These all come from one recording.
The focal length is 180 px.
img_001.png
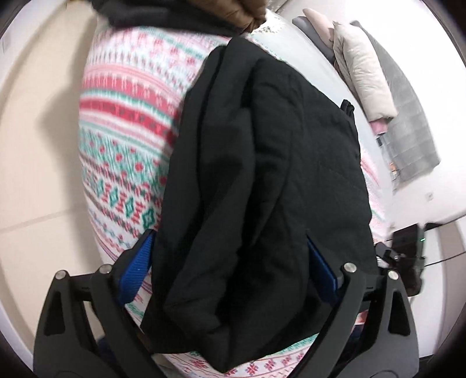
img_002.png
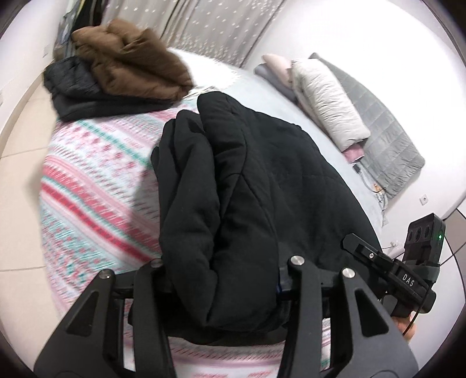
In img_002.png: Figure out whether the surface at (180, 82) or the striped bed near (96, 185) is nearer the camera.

From the camera's viewpoint, the closer of the striped bed near (96, 185) and the surface at (180, 82) is the striped bed near (96, 185).

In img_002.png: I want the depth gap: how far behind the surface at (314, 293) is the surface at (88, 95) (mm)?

Compared with the surface at (314, 293), the surface at (88, 95) is farther from the lens by 177 millimetres.

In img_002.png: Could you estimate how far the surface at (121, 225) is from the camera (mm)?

The surface at (121, 225) has a depth from the camera of 188 millimetres.

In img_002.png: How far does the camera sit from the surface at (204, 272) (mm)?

The photo places the surface at (204, 272) at a depth of 62 millimetres.

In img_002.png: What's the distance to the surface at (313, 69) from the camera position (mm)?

The surface at (313, 69) lies at roughly 1137 millimetres from the camera.

